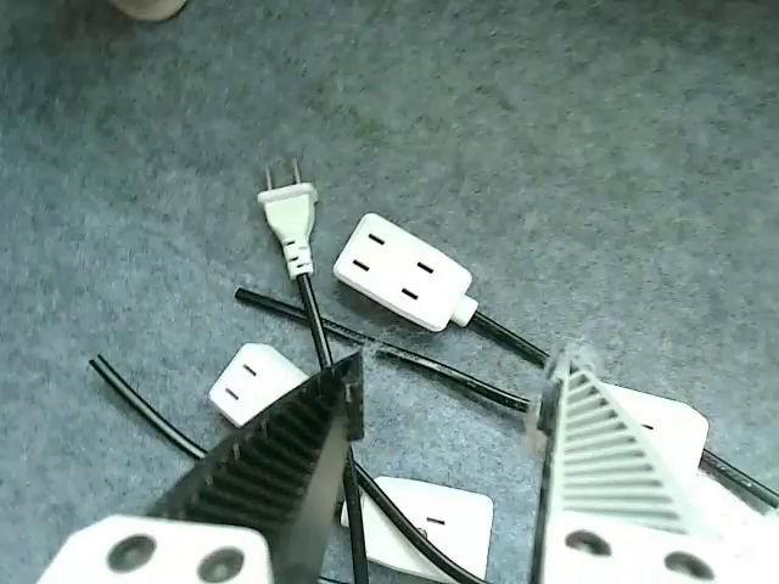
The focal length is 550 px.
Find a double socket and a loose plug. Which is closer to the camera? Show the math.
Double socket: at (404, 271), depth ≈ 21.1 cm
Loose plug: at (290, 213), depth ≈ 23.4 cm
Compare the depths: 21.1 < 23.4
Answer: double socket
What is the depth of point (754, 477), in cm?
21.2
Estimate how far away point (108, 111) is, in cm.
25.5
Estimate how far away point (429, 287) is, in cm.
21.0
